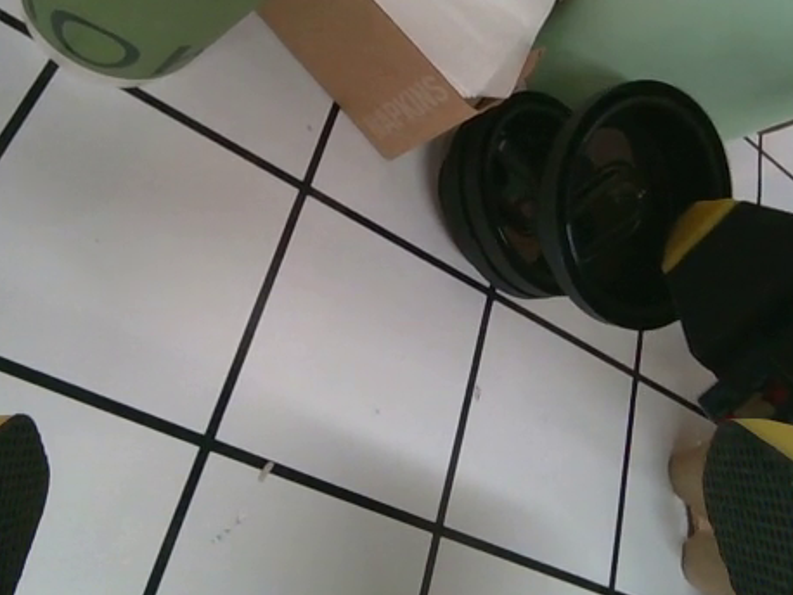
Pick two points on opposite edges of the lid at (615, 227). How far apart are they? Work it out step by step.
True size ≈ 8.7 cm
Edge pixels: (581, 307), (676, 90)
Size in the image = √((676 − 581)² + (307 − 90)²) = 237 px
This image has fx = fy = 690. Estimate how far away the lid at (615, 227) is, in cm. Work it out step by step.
Depth = focal length × true size / size in the image = 690 × 8.7 / 237 = 25.3 cm
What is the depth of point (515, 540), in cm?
27.9
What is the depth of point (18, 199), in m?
0.213
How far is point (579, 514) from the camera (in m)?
0.301
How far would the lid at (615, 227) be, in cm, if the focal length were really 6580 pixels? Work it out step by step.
Depth = focal length × true size / size in the image = 6580 × 8.7 / 237 = 241.5 cm
